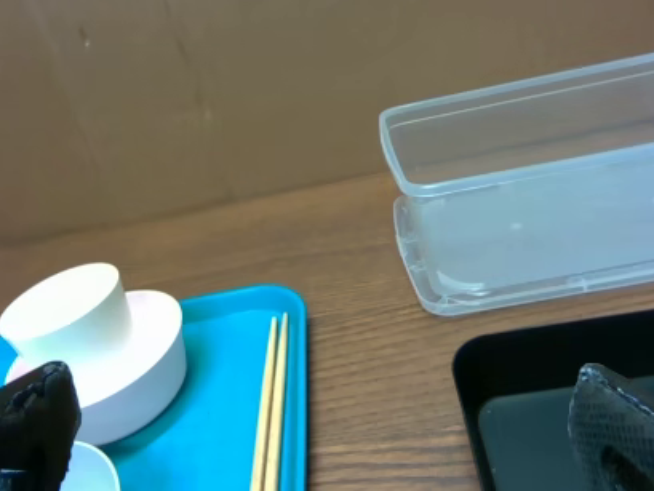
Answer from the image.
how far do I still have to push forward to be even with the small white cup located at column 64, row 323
17.8 cm more.
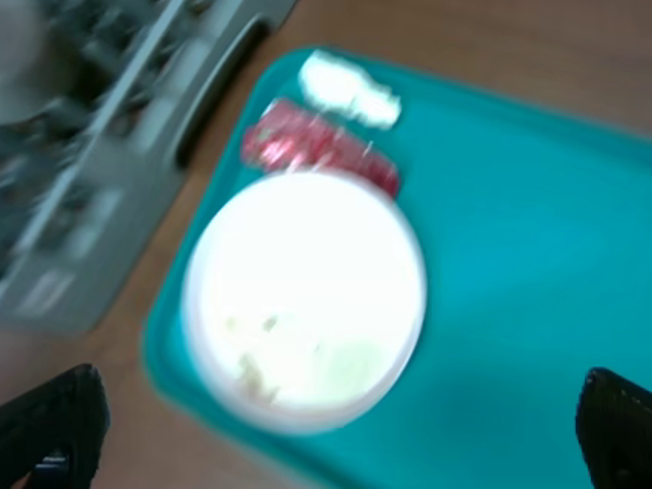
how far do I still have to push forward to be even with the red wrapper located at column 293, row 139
31.0 cm more.
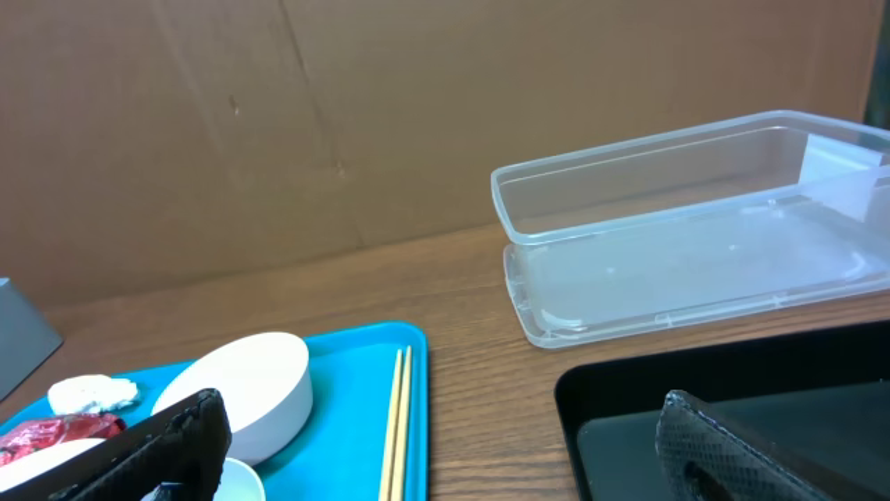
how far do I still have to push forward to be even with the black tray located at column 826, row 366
15.6 cm more.
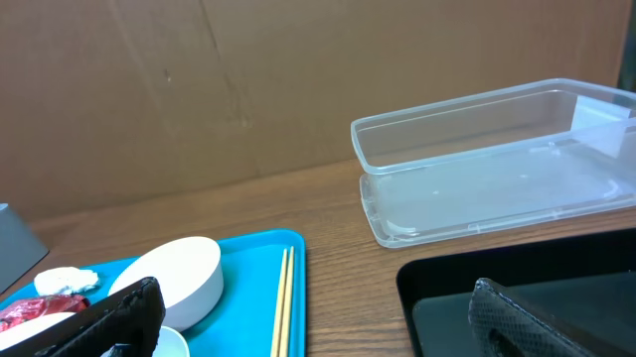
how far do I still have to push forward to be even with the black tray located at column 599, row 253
15.6 cm more.
